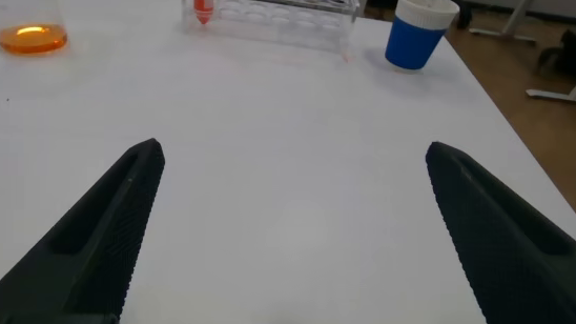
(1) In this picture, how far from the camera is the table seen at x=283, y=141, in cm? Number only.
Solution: 35.0
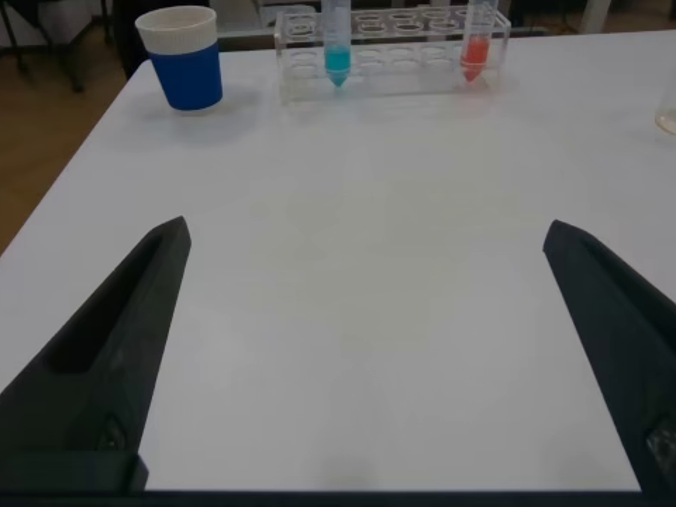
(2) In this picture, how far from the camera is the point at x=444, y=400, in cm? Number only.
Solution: 24.4
